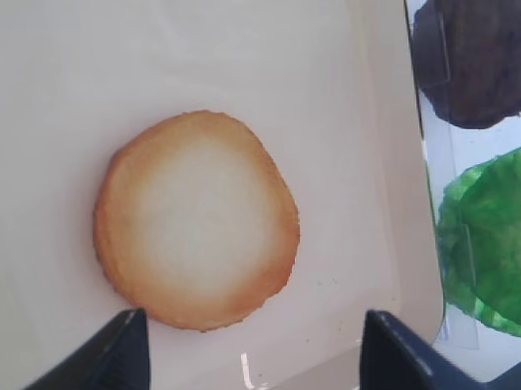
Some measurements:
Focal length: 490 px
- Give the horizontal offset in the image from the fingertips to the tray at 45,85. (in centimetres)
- 7.9 cm left
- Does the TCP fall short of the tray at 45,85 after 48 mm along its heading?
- yes
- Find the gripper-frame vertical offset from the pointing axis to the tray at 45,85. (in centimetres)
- 4.9 cm up
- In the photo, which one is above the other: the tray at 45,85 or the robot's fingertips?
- the tray at 45,85
